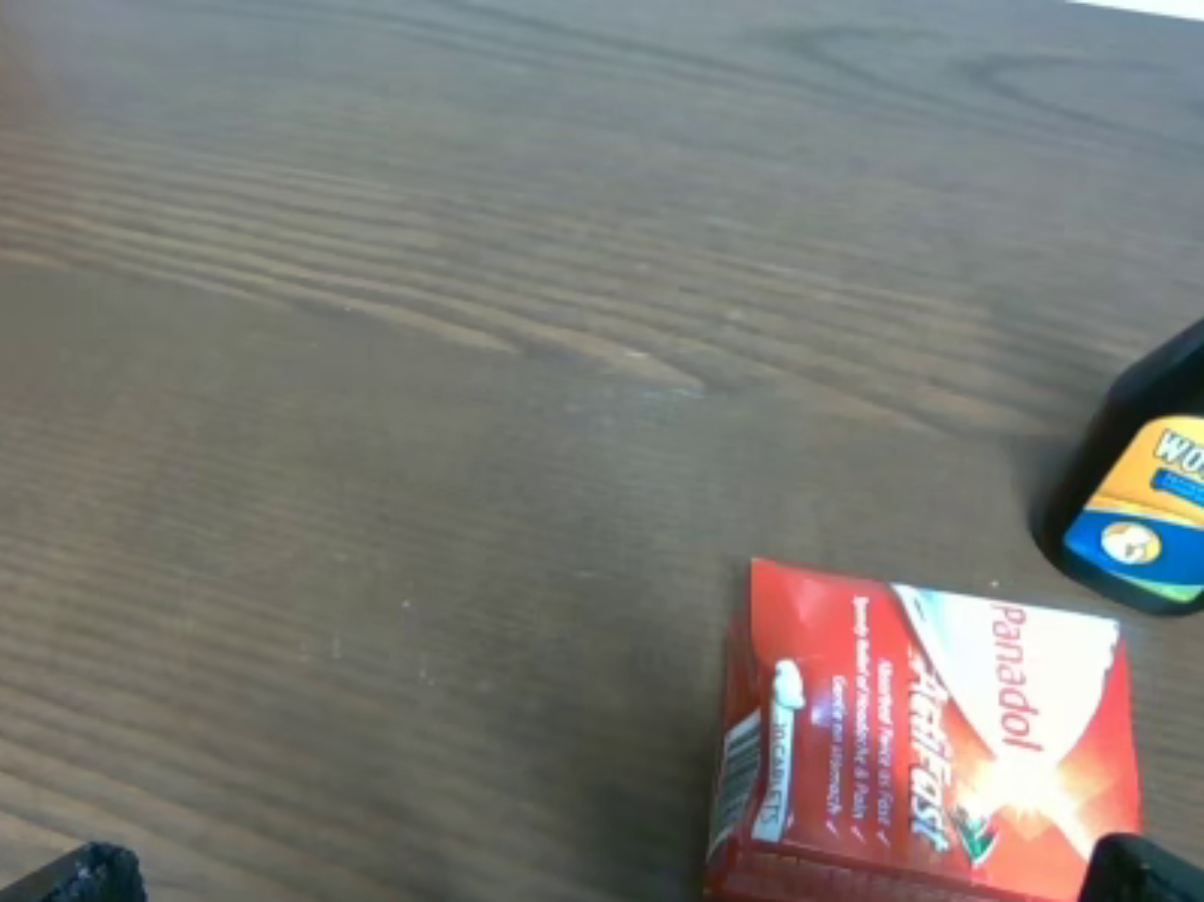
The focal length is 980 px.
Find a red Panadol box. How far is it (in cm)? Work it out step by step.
Position in the image: (927, 770)
Edge pixels: (725, 728), (1139, 797)
Span in pixels = sqrt((1139 - 725)^2 + (797 - 728)^2) = 420 px
Physical span: about 8.3 cm
Depth = focal length * physical span / span in pixels = 980 * 8.3 / 420 = 19.4 cm
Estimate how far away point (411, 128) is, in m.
0.393
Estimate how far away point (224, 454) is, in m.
0.283
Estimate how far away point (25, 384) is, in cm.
29.6
